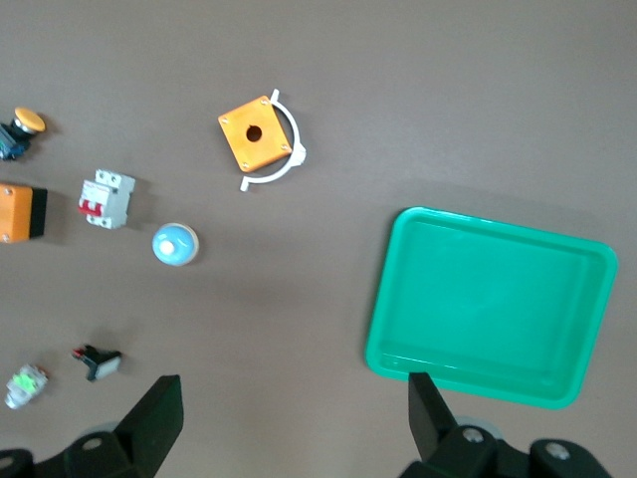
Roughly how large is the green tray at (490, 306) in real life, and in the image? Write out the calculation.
True size ≈ 32.9 cm
Edges: (379, 286), (597, 330)
Size in the image = √((597 - 379)² + (330 - 286)²) = 222 px
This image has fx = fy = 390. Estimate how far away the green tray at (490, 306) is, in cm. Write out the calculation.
Distance from the camera = focal length × true size / size in the image = 390 × 32.9 / 222 = 57.8 cm
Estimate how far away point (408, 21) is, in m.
0.540
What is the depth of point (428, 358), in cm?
60.6
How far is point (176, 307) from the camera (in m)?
0.607
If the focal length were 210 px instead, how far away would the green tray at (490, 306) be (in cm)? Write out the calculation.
Distance from the camera = focal length × true size / size in the image = 210 × 32.9 / 222 = 31.1 cm
